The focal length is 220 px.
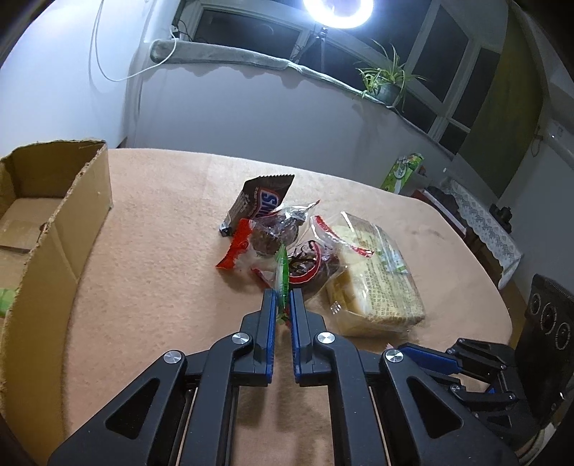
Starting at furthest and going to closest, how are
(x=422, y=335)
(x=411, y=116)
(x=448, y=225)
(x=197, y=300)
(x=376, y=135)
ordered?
(x=411, y=116) → (x=376, y=135) → (x=448, y=225) → (x=422, y=335) → (x=197, y=300)

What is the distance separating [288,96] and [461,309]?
0.71 meters

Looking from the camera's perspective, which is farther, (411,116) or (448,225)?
(411,116)

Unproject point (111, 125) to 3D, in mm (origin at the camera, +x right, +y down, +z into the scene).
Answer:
(-450, -297, 388)

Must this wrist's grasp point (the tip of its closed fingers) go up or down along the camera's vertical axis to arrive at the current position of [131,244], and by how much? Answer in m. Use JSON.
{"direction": "up", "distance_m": 0.030}

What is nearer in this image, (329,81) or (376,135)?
(329,81)

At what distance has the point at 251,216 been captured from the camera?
157 millimetres

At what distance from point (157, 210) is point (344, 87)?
0.74 m

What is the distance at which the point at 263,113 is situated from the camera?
0.62m

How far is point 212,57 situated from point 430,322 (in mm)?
760

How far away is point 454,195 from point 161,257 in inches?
57.36

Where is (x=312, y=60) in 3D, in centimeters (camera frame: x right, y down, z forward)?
(10.3, -61.8, 57.8)

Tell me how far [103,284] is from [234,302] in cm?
9.6

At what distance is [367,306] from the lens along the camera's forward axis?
0.432ft

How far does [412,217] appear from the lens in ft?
1.26

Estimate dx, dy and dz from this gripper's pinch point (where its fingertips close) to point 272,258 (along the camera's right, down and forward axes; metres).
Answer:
(-0.007, -0.021, 0.020)

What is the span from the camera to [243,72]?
51.5 centimetres

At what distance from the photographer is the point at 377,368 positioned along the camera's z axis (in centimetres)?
6.5

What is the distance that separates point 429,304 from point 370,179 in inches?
33.67

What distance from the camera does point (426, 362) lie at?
0.12 meters

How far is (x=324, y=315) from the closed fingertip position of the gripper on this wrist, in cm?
5.0

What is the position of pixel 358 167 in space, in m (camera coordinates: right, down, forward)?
(0.330, -0.308, 0.881)

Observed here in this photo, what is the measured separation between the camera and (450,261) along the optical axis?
314mm

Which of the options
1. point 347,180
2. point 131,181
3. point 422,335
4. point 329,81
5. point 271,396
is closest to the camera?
point 271,396

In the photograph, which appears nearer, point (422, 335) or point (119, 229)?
point (119, 229)

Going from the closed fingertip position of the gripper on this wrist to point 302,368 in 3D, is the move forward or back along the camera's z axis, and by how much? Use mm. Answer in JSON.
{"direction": "back", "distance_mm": 65}

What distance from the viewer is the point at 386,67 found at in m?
0.69
